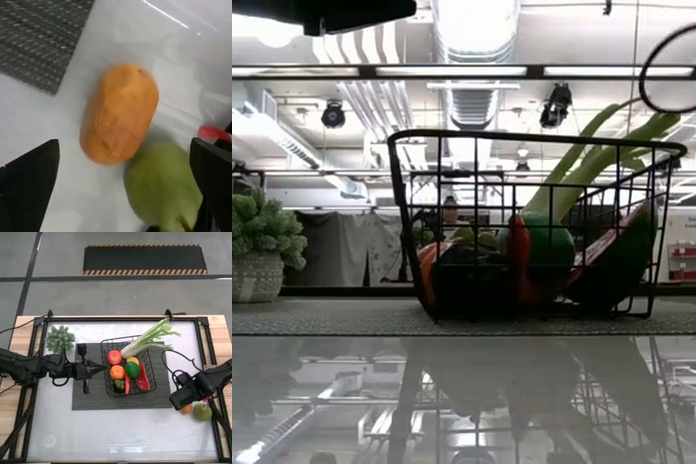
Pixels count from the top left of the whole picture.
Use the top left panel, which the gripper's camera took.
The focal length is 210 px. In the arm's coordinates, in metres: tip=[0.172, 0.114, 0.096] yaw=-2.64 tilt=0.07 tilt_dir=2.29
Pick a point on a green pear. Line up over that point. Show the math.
Green pear: at (162, 187)
Spot straight below the gripper: (122, 111)
Offset right in the picture ≈ 0.033 m
Offset up in the picture ≈ -0.060 m
Picture right, in the arm's axes = (cos(yaw), sin(yaw)) = (cos(-2.64), sin(-2.64)) = (-0.877, -0.481)
Picture up, in the arm's axes = (-sin(yaw), cos(yaw)) = (0.481, -0.877)
Move = offset right × picture right + offset up × picture up = 0.033 × (-0.877, -0.481) + (-0.060) × (0.481, -0.877) = (-0.058, 0.037) m
New position = tip + move = (0.172, 0.114) + (-0.058, 0.037) = (0.114, 0.151) m
Distance to move = √((-0.058)² + 0.037²) = 0.069 m
Lined up before the move (within 0.02 m)? 0.069 ≥ 0.02, so no
